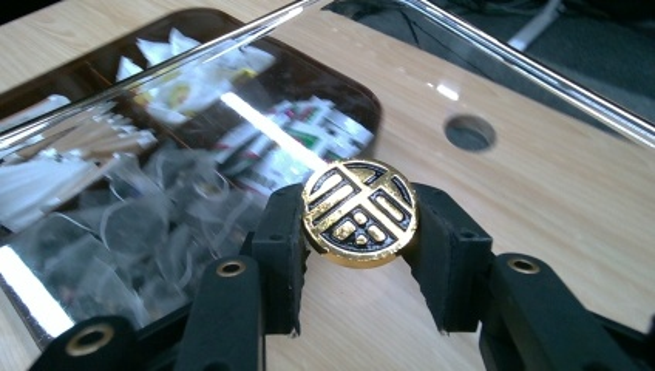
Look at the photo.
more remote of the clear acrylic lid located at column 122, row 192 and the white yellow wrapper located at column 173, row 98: The white yellow wrapper.
